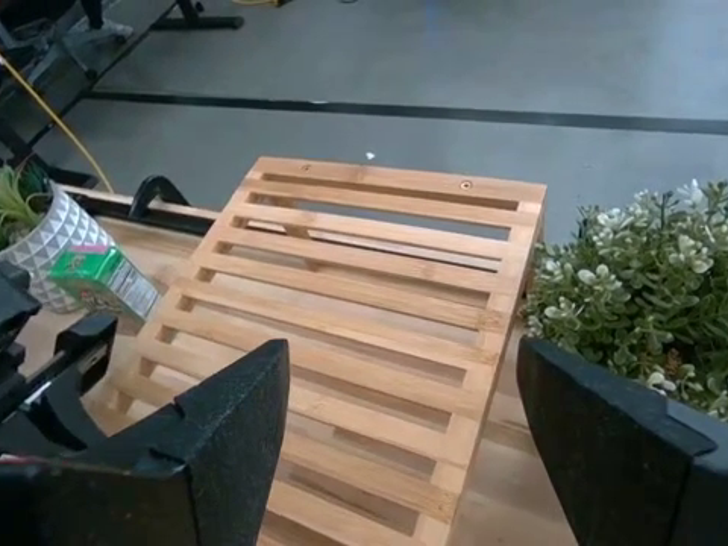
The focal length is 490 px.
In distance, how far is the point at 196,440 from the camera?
6.1 cm

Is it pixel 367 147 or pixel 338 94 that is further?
pixel 338 94

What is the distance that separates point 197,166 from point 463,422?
2.261 meters

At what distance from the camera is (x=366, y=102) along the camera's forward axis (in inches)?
88.10

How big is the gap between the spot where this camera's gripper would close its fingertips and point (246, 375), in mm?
40

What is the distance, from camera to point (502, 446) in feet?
1.357

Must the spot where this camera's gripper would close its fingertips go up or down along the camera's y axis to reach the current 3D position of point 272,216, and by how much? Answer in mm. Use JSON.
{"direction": "up", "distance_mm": 65}

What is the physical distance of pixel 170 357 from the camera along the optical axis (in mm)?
345

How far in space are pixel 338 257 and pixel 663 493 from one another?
304mm

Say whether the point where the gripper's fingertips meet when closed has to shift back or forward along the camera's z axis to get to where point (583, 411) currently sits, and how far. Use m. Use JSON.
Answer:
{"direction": "back", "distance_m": 0.030}

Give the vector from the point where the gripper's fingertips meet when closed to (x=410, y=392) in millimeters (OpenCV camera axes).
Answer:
(17, 51, 177)

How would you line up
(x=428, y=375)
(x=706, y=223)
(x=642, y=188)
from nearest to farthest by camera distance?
(x=706, y=223)
(x=428, y=375)
(x=642, y=188)

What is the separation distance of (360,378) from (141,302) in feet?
1.145

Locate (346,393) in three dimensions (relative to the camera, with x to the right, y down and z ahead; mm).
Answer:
(-11, 75, 306)

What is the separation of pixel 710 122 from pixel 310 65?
5.962 ft

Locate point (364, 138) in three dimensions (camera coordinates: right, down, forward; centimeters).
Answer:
(0.3, -57.0, 208.7)

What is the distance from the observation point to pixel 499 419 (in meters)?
0.427

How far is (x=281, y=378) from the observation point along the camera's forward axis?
9.4cm

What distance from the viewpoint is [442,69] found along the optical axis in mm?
2227

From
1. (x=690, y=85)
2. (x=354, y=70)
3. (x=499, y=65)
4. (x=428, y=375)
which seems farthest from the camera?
(x=354, y=70)

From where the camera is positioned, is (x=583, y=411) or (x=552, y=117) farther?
(x=552, y=117)

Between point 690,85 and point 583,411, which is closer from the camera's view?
point 583,411

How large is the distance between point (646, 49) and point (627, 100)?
32.8cm

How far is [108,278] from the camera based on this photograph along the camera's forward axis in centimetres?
50.3

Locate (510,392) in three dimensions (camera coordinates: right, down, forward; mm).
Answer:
(131, 107, 438)

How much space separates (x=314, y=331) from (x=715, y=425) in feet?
0.897

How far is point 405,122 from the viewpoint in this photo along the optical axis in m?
2.072
